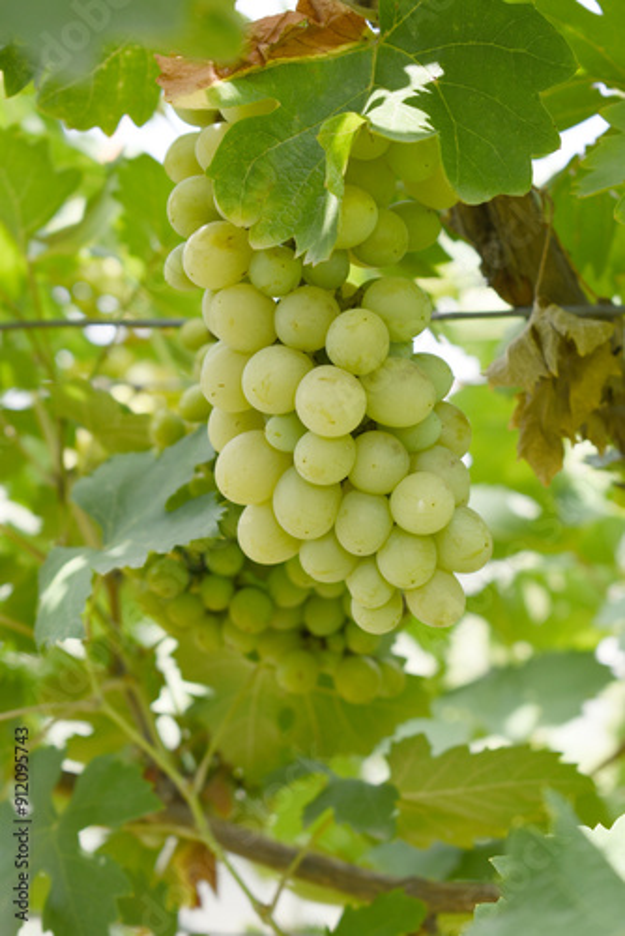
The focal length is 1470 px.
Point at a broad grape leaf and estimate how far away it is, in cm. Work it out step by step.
Location: (474, 790)
Opposite edges: (401, 796), (590, 781)
Size in pixels = sqrt((590 - 401)^2 + (796 - 781)^2) = 190 px
True size: about 8.7 cm
Distance = focal length * true size / size in pixels = 1470 * 8.7 / 190 = 67.3 cm
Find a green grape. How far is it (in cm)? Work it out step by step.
Location: (249, 468)
Opposite edges: (227, 497), (268, 442)
Size in pixels = sqrt((268 - 227)^2 + (497 - 442)^2) = 69 px
True size: about 2.2 cm
Distance = focal length * true size / size in pixels = 1470 * 2.2 / 69 = 46.9 cm
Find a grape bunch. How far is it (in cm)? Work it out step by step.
Location: (334, 388)
Opposite edges: (236, 115), (397, 624)
Size in pixels = sqrt((397 - 236)^2 + (624 - 115)^2) = 534 px
True size: about 17.5 cm
Distance = focal length * true size / size in pixels = 1470 * 17.5 / 534 = 48.2 cm
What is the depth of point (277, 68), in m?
0.48
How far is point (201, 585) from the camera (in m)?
0.62
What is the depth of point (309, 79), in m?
0.49
